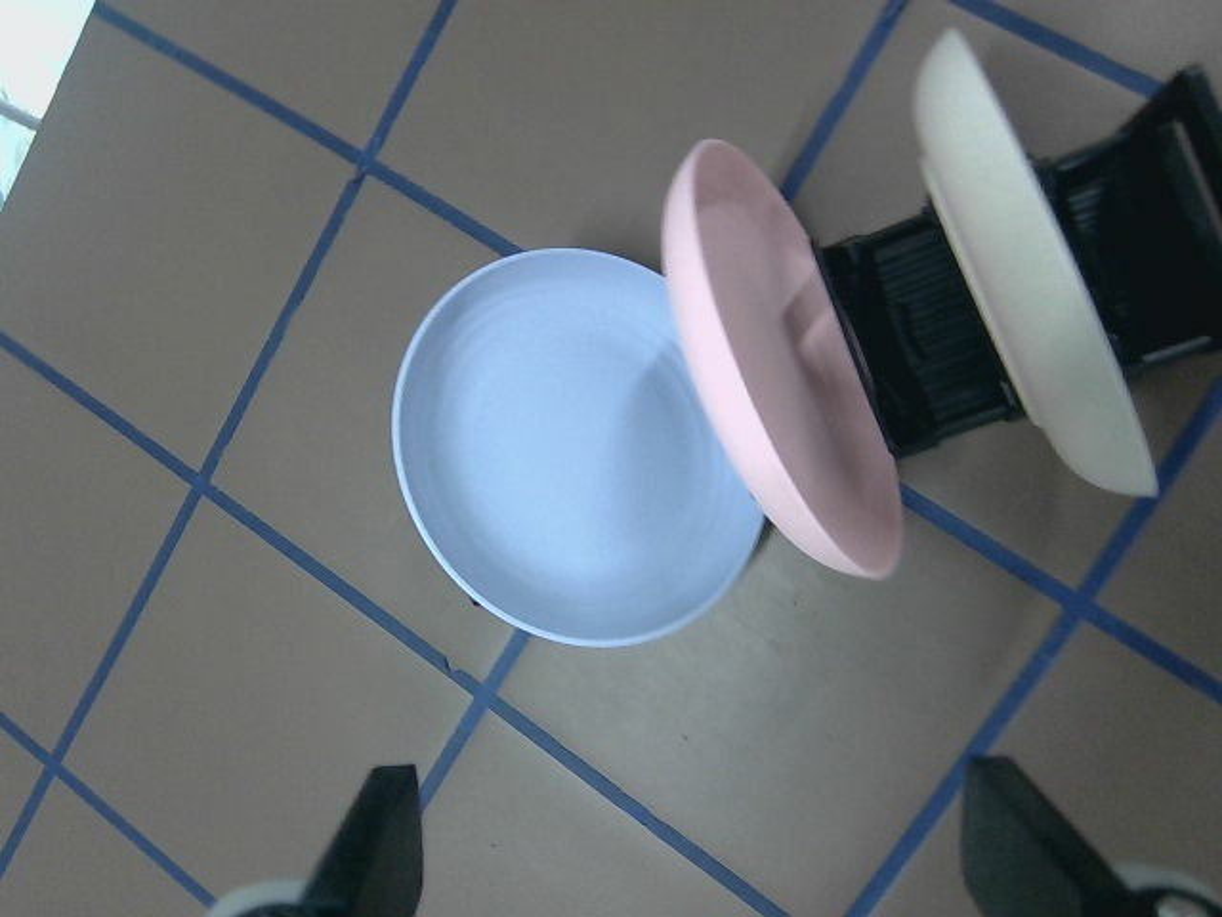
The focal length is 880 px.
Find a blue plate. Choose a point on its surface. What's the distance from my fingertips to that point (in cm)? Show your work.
Where the fingertips would meet: at (684, 778), depth: about 16.0 cm
Blue plate: at (575, 491), depth: about 47.3 cm
Ahead = object depth - fingertip depth = 47.3 - 16.0 = 31.3 cm
Right of the fingertips: about -3.5 cm
Down from the fingertips: about -4.0 cm
Distance = sqrt(ahead^2 + right^2 + down^2) = sqrt(31.3^2 + (-3.5)^2 + (-4.0)^2) = 31.7 cm
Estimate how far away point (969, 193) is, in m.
0.28
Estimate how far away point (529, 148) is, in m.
0.52
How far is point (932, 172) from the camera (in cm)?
29.5
